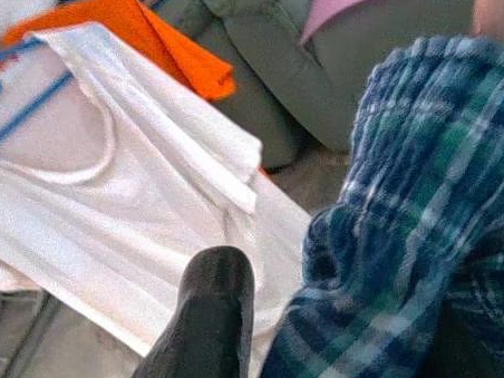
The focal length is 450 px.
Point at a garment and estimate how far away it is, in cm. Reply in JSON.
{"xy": [128, 176], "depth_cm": 69.2}
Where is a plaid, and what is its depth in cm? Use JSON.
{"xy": [455, 212], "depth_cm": 6.8}
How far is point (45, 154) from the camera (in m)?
0.638
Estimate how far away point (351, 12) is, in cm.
82.7
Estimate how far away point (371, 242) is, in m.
0.068
